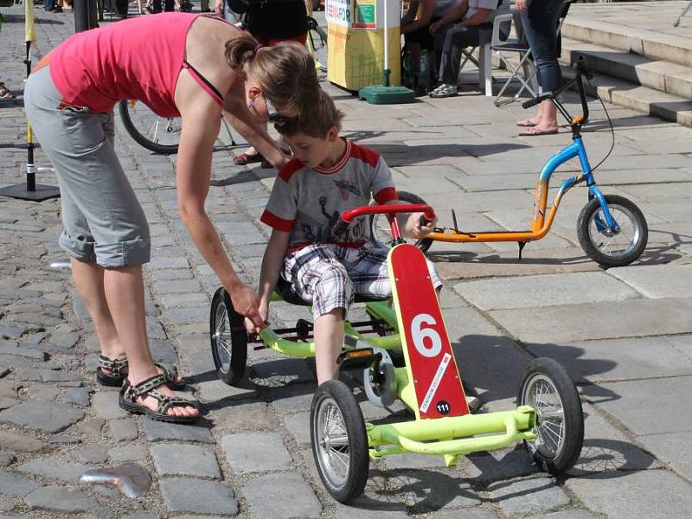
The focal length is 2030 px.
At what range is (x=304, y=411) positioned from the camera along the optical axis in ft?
24.7

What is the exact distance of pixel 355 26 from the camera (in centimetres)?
2095

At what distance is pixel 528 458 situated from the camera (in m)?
6.68

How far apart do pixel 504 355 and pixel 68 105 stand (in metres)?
2.38

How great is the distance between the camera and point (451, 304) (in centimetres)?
968

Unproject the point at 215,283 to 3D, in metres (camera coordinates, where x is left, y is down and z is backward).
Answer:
(0.66, 0.12, -10.34)

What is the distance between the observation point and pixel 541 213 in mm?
10861

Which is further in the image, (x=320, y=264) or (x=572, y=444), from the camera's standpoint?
(x=320, y=264)

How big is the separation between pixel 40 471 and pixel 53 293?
3.66 m

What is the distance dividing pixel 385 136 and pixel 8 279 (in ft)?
25.3

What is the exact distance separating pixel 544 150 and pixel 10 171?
13.8ft

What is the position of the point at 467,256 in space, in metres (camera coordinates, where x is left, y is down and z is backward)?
(-0.67, -0.02, -11.23)

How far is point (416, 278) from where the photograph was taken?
264 inches

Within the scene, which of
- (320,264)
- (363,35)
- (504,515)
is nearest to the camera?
(504,515)

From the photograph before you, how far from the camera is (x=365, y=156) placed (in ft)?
24.7

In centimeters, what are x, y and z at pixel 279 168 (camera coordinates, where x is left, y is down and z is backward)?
(25, -34, -758)

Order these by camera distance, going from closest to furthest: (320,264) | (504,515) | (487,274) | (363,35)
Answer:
(504,515)
(320,264)
(487,274)
(363,35)

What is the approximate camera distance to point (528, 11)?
16361 millimetres

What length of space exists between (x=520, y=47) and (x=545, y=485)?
13.9 m

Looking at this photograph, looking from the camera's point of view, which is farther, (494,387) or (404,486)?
(494,387)

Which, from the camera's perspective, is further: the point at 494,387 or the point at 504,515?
the point at 494,387

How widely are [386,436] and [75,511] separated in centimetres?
95

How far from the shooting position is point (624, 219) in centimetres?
1088
